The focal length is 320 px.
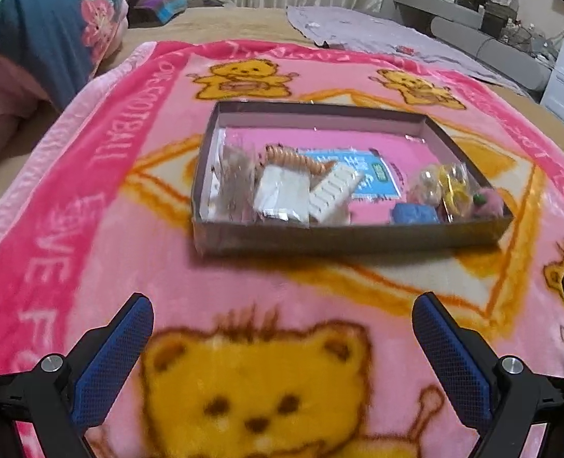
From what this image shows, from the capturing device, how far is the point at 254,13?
123.0cm

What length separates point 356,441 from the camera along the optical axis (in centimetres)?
15.2

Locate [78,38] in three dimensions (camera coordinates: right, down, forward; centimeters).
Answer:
(-33.0, -30.0, 36.7)

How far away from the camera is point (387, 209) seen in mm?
307

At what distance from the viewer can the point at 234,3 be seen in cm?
217.6

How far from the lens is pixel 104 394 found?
2.76 inches

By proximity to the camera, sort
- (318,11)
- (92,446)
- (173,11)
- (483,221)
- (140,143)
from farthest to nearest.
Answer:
(318,11) → (173,11) → (140,143) → (483,221) → (92,446)

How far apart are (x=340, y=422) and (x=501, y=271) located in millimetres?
216

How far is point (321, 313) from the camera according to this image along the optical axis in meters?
0.22

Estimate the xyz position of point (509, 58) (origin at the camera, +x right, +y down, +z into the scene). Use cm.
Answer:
(139.6, -100.9, 137.1)

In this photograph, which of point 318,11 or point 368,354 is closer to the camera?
point 368,354

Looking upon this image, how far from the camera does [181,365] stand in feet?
0.59

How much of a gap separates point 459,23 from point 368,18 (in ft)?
3.19

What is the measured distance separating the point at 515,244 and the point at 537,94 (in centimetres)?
173.9

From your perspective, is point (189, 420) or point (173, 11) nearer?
point (189, 420)

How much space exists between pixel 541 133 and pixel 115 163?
0.86 metres

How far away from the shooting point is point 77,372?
0.211 feet

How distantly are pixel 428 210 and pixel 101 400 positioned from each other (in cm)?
28.3

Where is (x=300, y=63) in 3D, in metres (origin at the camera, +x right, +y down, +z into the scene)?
(0.042, -0.364, 0.635)

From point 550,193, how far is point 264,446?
523mm

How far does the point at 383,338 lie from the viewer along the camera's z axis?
0.20m

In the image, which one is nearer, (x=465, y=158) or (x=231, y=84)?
(x=465, y=158)

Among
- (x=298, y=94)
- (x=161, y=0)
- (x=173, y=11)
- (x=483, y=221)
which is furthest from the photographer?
(x=173, y=11)
